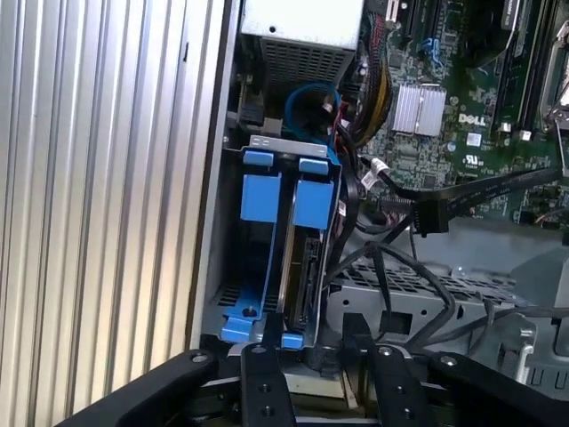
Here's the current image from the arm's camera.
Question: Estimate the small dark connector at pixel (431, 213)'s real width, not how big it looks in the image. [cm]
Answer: Best guess: 1.3 cm.

